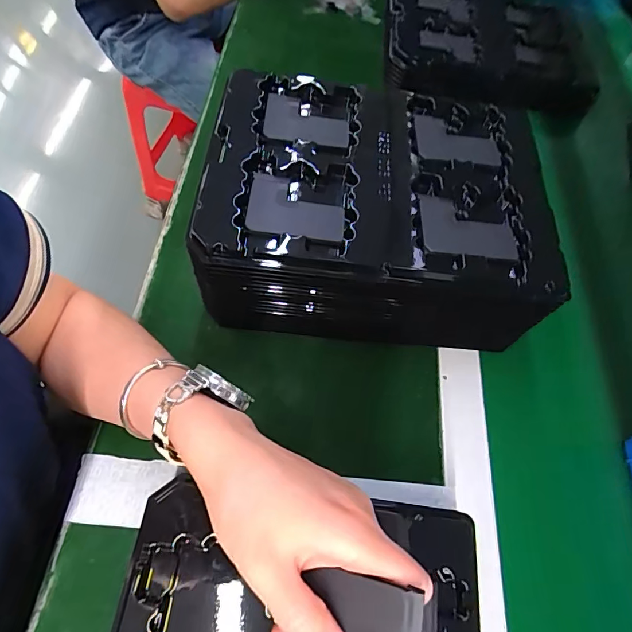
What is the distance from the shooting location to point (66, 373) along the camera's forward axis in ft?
0.985

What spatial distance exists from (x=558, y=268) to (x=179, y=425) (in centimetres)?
29.0

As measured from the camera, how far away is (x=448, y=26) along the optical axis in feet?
1.993

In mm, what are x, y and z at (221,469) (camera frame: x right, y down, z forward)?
(-52, 84, 228)

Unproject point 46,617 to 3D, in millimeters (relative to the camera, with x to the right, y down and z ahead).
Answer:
(-189, 211, 292)

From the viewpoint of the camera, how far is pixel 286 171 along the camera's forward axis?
13.65 inches

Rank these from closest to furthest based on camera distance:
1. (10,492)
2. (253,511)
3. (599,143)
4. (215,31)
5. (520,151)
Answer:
(253,511), (10,492), (520,151), (599,143), (215,31)

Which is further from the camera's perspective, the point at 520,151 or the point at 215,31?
the point at 215,31

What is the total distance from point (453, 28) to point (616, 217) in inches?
14.82

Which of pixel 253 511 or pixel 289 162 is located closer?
pixel 253 511

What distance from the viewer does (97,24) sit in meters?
0.822

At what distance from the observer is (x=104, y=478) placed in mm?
336

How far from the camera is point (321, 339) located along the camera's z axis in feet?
1.330

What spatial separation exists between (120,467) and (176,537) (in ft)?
0.358

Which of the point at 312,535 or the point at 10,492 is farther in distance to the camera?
the point at 10,492

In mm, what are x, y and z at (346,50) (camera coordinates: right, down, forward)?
(49, -420, 659)

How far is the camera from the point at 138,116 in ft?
3.496

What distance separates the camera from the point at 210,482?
226mm

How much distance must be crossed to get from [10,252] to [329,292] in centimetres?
21.9

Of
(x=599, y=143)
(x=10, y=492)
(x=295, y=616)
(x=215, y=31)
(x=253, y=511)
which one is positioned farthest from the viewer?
(x=215, y=31)

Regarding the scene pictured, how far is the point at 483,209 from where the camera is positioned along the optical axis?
354 mm

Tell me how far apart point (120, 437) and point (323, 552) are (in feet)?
0.747

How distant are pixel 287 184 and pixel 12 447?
0.856ft
